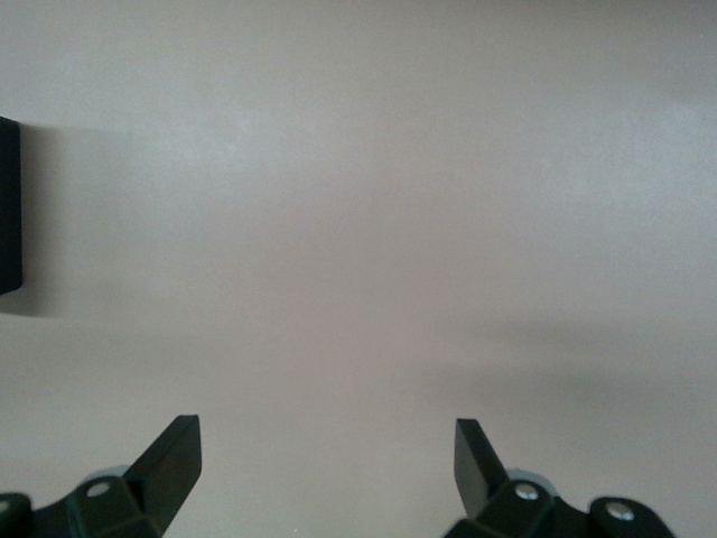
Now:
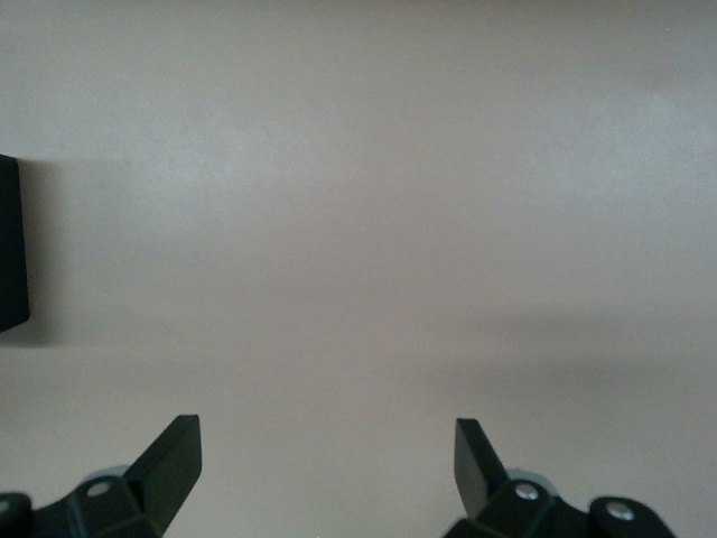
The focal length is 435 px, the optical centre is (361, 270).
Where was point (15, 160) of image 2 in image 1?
[16, 124]
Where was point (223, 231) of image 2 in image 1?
[222, 213]
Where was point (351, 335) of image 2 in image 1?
[344, 329]
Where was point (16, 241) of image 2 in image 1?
[12, 207]
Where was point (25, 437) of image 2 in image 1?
[11, 404]
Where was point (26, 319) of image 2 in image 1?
[18, 287]
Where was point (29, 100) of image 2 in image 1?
[34, 63]
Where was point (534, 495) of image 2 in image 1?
on the gripper
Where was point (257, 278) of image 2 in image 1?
[253, 263]
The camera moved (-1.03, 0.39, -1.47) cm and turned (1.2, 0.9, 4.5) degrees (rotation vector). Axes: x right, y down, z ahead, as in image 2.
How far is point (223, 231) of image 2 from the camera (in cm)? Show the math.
Match in image 1: (222, 213)
Lens distortion: small
With the camera's turn undone = (222, 213) rotated by (-1.2, -0.9, -4.5) degrees = (211, 233)
Shift in x = 211 - 223 = -12 px
Pixels from centre = 211 - 361 = -150 px
Depth = (focal length * move right - pixels from centre * move ahead) / shift = (435 * (-1.03) - (-150) * (-1.47)) / (-12) = (-448.05 - 220.5) / (-12) = -668.55 / (-12) = 55.7 cm
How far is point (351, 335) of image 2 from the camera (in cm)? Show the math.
Match in image 1: (344, 329)
Lens distortion: small
With the camera's turn undone = (344, 329) rotated by (-1.2, -0.9, -4.5) degrees = (342, 340)
Shift in x = 342 - 351 = -9 px, too small to triangulate
Depth by eye: about 57.6 cm
